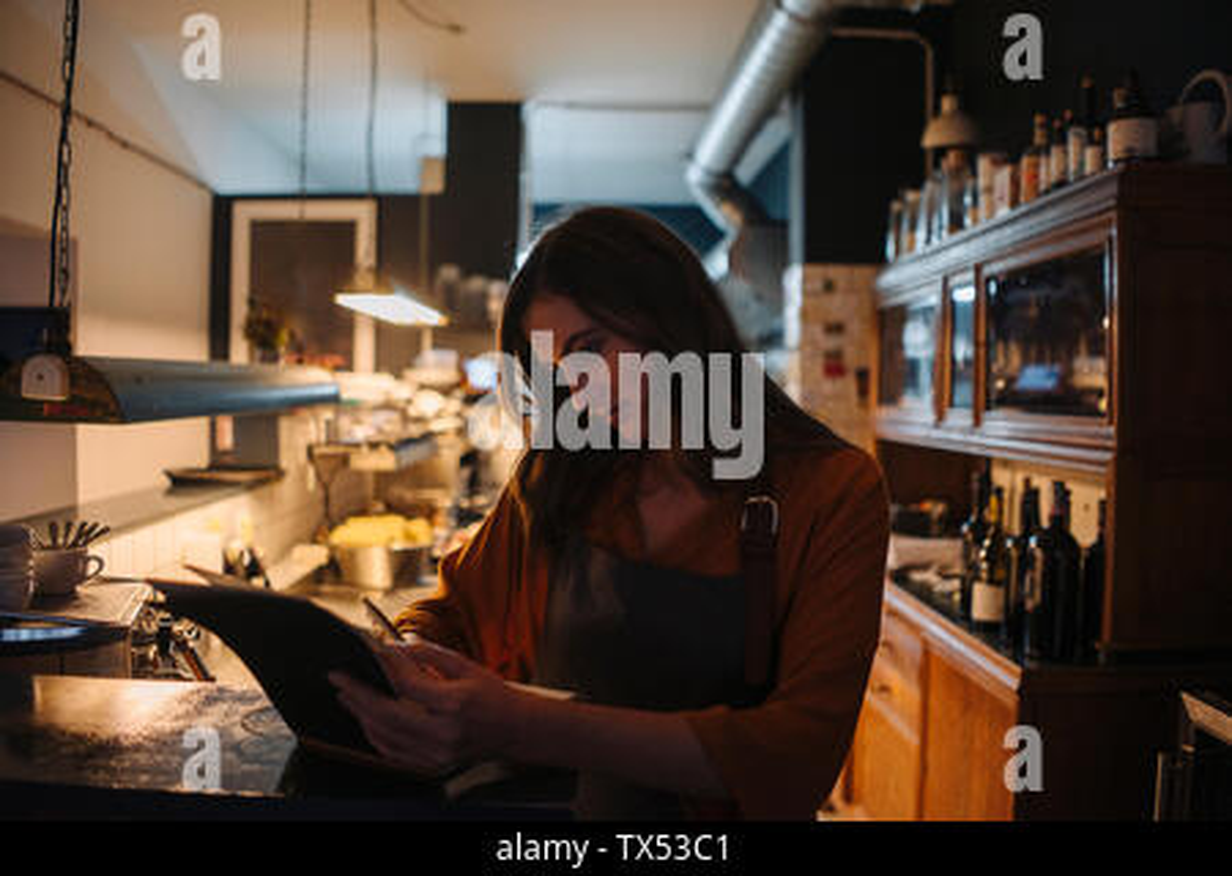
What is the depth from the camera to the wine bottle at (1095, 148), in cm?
220.1
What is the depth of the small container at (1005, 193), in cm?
260.4
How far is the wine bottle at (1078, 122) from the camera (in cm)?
227.3
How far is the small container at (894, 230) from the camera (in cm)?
368.9
